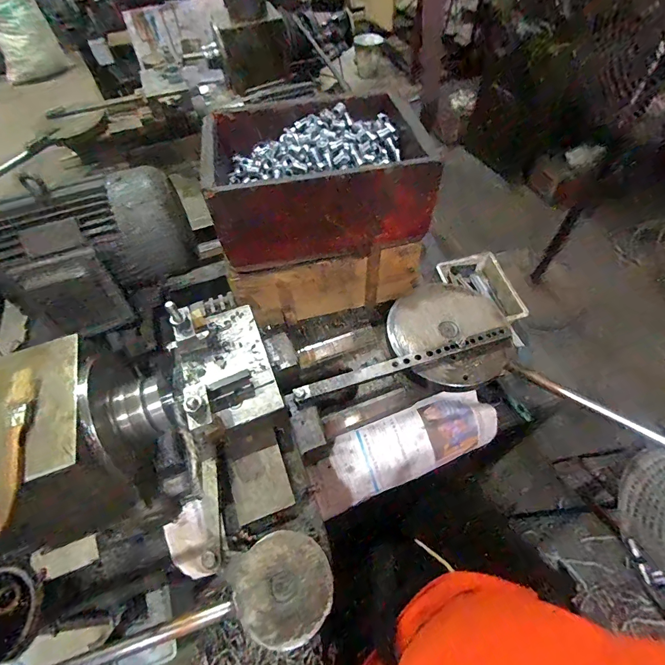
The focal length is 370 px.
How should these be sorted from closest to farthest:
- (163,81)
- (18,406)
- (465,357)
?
(18,406) < (465,357) < (163,81)

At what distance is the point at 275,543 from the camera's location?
1.284 ft

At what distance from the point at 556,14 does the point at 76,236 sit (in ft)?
7.181

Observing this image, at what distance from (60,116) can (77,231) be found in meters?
0.813

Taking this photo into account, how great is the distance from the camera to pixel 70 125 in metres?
1.073

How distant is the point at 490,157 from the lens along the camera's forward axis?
236.2 centimetres

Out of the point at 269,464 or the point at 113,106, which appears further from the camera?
the point at 113,106

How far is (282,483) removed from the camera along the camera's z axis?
439 millimetres

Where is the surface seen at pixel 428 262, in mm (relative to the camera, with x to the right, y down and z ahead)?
(233, -168, 885)

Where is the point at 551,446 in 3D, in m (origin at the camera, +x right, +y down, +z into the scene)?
(0.399, 0.208, 0.669)

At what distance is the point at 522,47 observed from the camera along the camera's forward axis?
6.016 ft

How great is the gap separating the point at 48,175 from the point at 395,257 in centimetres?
109.3

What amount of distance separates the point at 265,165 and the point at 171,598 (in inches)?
28.16

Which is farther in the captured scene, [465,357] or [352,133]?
[352,133]

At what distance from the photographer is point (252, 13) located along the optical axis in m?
0.991

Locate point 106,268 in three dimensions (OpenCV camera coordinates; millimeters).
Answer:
(-364, -104, 592)

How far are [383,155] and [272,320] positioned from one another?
373 millimetres

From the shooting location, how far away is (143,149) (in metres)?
1.183

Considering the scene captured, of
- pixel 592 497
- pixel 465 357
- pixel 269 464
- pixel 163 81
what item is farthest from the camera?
pixel 163 81

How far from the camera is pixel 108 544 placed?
22.12 inches

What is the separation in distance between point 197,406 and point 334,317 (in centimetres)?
42.0

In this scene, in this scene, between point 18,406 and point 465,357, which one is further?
point 465,357

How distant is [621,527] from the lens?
0.594 metres
